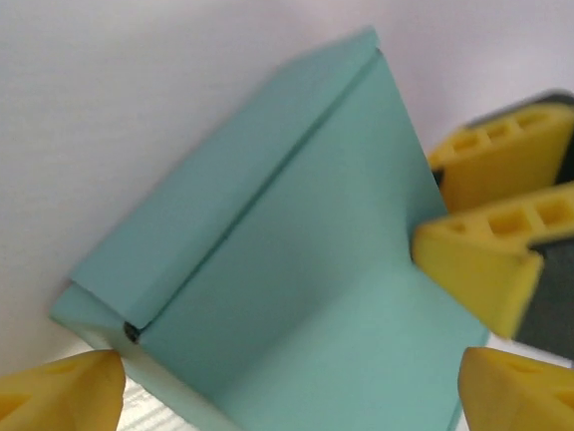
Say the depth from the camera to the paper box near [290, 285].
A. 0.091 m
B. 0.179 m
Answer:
A.
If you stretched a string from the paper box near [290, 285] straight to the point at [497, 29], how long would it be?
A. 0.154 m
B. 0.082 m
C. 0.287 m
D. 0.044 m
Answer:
C.
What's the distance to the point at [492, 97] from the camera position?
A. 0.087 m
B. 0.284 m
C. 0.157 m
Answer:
B.
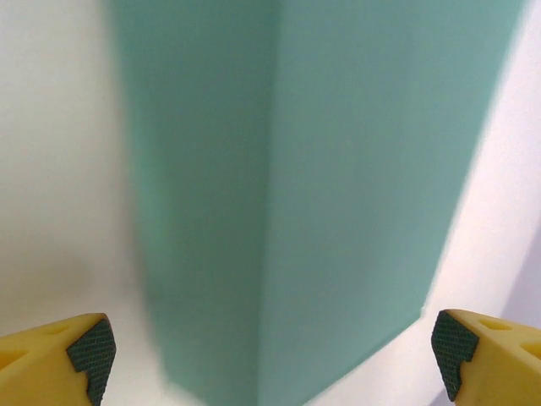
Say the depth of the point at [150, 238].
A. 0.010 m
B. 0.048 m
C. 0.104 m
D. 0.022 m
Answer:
C.
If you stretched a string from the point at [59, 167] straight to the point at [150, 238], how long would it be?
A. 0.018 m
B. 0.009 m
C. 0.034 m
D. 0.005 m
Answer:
C.
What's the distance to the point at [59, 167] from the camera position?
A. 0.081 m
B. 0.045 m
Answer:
A.
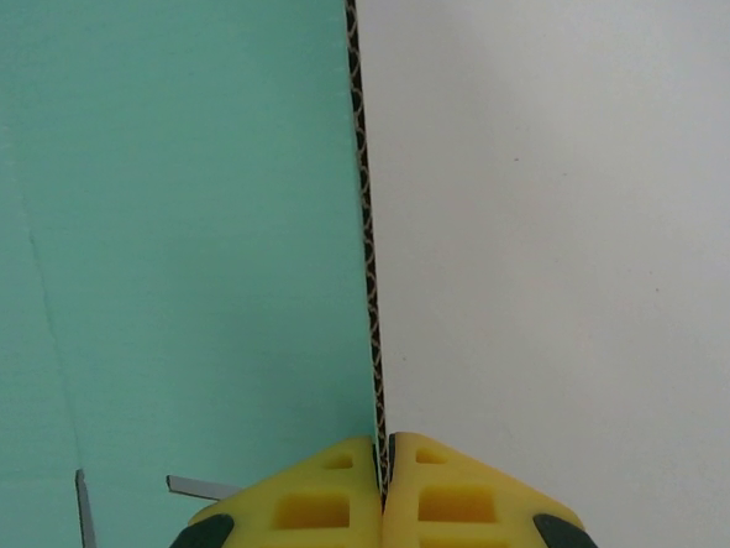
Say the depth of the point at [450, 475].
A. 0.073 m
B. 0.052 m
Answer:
A.
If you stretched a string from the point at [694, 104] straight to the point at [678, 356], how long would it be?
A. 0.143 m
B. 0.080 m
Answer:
A.
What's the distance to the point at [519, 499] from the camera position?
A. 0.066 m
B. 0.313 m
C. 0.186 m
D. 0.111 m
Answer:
A.
